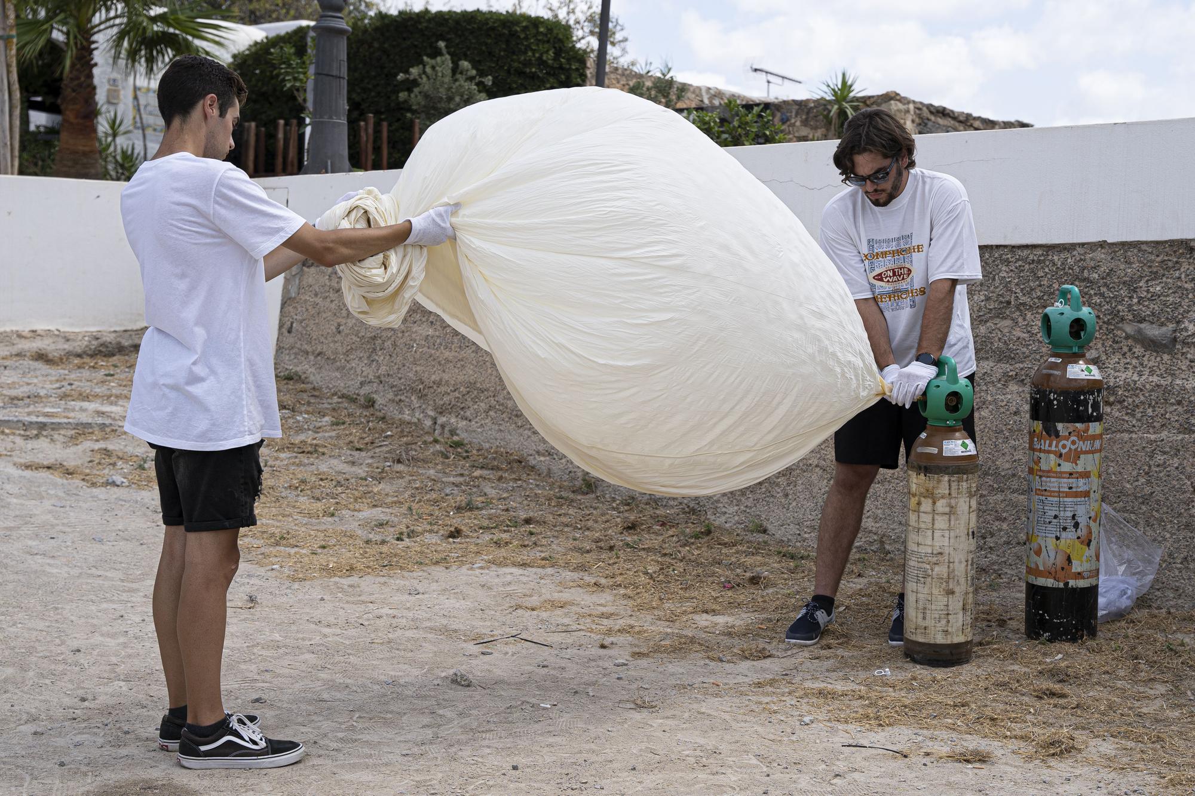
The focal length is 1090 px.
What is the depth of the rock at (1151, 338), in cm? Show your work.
Edges: (1119, 328), (1175, 333)
True size ≈ 21.3 cm
Size in pixels = sqrt((1175 - 1119)^2 + (333 - 328)^2) = 56 px
Depth = focal length * true size / size in pixels = 1090 * 21.3 / 56 = 414.6 cm
